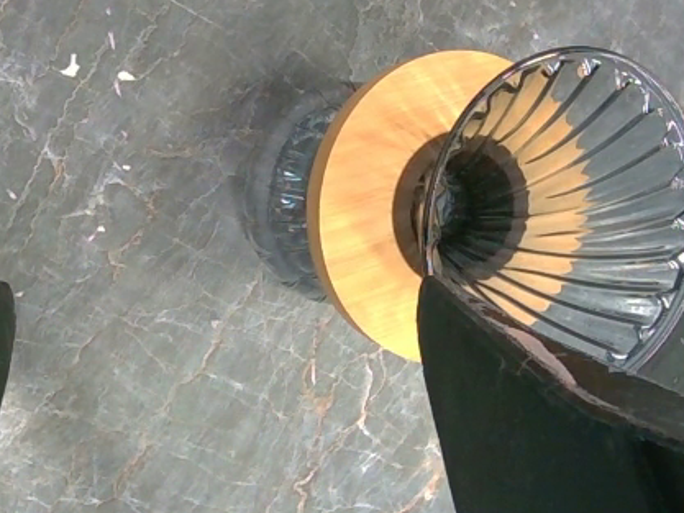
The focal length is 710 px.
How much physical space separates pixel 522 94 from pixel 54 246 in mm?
209

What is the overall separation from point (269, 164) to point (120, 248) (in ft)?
0.27

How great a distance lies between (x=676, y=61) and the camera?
0.47m

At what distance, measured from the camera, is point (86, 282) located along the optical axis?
1.050 feet

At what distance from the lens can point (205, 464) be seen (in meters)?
0.36

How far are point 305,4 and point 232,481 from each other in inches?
9.73

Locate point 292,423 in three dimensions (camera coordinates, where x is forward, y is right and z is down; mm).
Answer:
(383, -28, 88)

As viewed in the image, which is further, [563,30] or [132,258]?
[563,30]

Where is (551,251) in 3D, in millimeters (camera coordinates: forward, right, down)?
(285, 77, -2)

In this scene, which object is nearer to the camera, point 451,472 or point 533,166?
point 451,472

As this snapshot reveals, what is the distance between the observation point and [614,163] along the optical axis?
10.38 inches

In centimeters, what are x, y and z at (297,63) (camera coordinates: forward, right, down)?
(35.3, -2.3, -9.7)

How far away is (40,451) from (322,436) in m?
0.15

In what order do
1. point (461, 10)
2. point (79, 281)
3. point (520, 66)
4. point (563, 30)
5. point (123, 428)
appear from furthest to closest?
point (563, 30), point (461, 10), point (123, 428), point (79, 281), point (520, 66)

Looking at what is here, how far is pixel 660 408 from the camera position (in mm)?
89

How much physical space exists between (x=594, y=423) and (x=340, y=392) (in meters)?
0.31

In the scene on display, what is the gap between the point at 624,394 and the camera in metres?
0.09

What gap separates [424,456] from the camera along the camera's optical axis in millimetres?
425

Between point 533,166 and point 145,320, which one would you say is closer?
point 533,166

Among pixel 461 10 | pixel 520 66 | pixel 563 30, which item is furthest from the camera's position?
pixel 563 30

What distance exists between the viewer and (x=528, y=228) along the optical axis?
29.2 centimetres

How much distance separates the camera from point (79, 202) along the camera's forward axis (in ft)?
1.03
